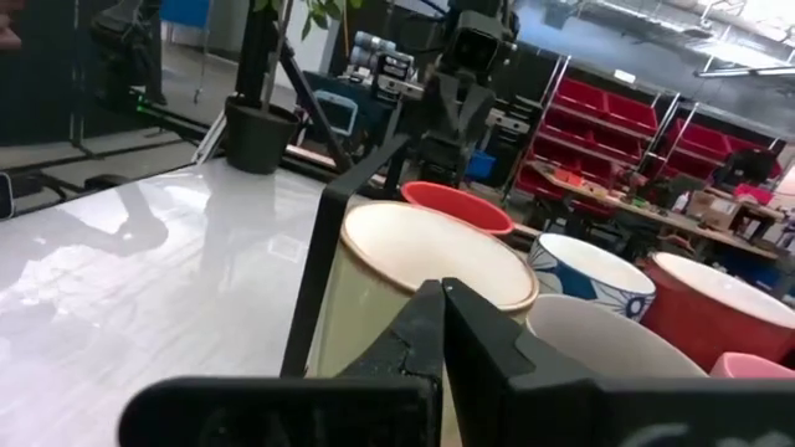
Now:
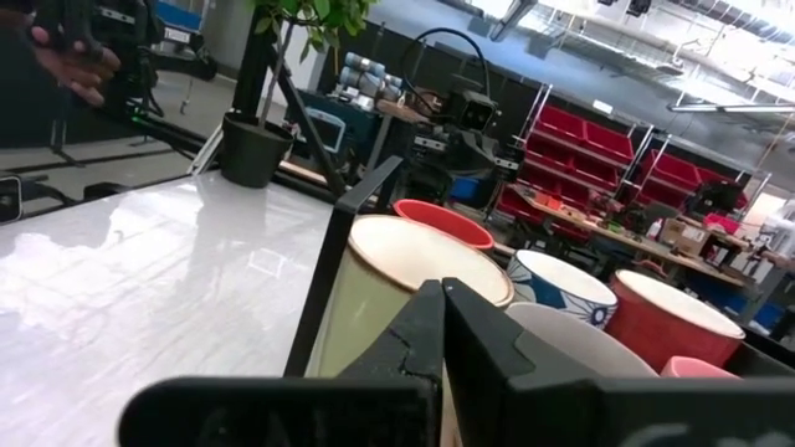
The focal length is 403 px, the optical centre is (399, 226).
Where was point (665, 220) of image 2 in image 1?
[692, 193]
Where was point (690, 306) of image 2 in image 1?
[740, 292]
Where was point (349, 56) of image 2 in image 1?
[359, 35]
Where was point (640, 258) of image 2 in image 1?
[665, 233]
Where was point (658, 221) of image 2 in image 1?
[685, 194]
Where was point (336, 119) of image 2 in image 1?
[347, 101]
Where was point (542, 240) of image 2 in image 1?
[562, 217]
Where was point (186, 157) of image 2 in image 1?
[195, 145]
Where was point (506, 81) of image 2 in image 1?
[521, 54]
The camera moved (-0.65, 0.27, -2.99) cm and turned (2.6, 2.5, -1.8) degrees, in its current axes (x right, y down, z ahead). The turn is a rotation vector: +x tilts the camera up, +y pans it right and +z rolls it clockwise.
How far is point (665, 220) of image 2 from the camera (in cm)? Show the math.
Match in image 1: (692, 193)
Lens distortion: small
Without the rotation = (692, 193) rotated by (-2.6, -2.5, 1.8) degrees = (666, 221)
Shift in x = 666 - 665 = 1 px, too small to triangulate
Depth ≈ 350.7 cm
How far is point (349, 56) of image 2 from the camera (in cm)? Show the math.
Match in image 1: (359, 35)
Lens distortion: small
Without the rotation = (359, 35) rotated by (-2.6, -2.5, 1.8) degrees = (348, 55)
Shift in x = 348 - 349 = -1 px, too small to triangulate
Depth ≈ 271.5 cm
